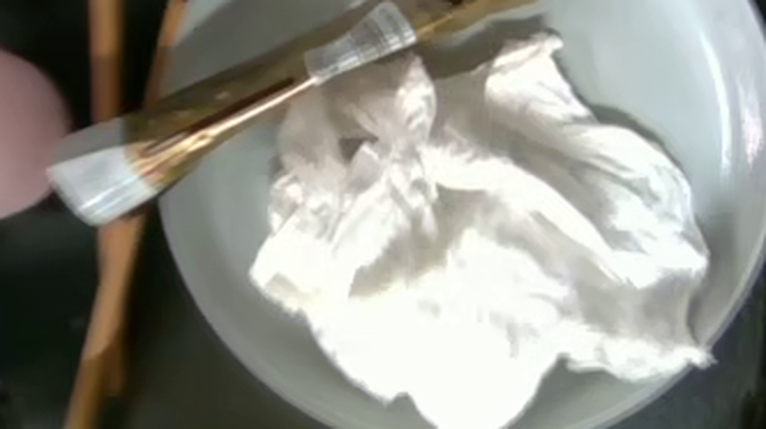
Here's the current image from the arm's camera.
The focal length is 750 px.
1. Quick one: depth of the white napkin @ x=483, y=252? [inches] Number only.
7.6
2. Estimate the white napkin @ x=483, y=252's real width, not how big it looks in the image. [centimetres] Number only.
12.5
